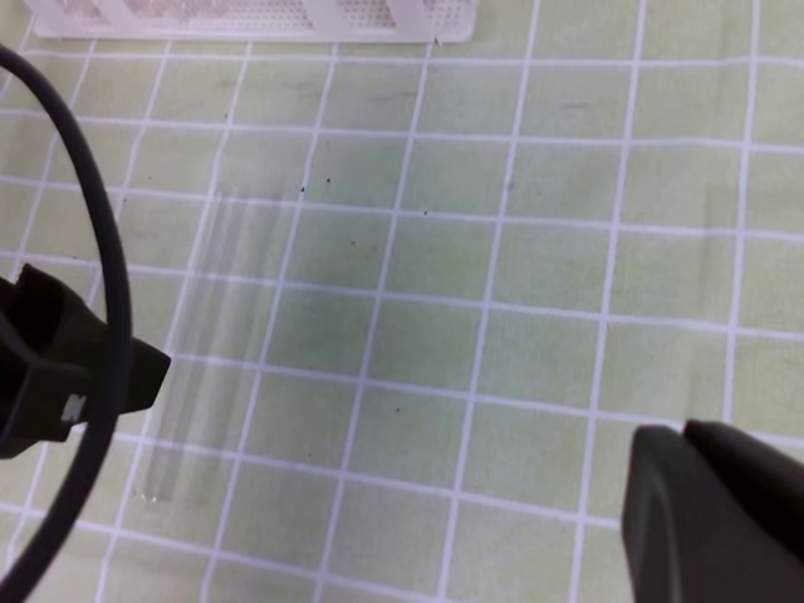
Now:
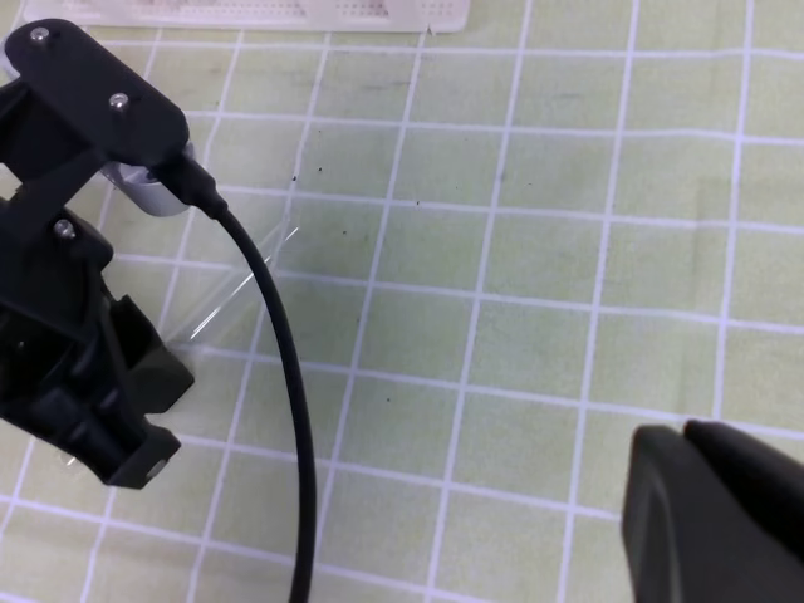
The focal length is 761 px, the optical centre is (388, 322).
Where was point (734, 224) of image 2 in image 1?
[742, 232]
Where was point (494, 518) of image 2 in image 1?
[504, 528]
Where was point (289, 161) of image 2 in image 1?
[297, 172]
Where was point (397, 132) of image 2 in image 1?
[405, 143]
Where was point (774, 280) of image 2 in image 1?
[783, 288]
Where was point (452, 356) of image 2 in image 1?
[461, 365]
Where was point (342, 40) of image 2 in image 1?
[349, 52]
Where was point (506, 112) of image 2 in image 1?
[513, 122]
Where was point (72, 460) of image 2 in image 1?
hidden
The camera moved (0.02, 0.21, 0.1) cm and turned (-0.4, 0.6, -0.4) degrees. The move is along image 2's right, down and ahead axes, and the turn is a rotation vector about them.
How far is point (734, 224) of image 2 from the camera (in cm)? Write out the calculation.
In image 1: (742, 232)
Lens distortion: small
Without the rotation = (742, 232) rotated by (0.4, -0.6, 0.4) degrees = (733, 229)
Disparity in y = 229 - 224 = 5 px, too small to triangulate
Depth by eye ≈ 30.6 cm
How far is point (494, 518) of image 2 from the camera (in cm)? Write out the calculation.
In image 1: (504, 528)
Lens distortion: small
Without the rotation = (504, 528) rotated by (0.4, -0.6, 0.4) degrees = (494, 523)
Disparity in y = 523 - 518 = 5 px, too small to triangulate
Depth by eye ≈ 29.3 cm
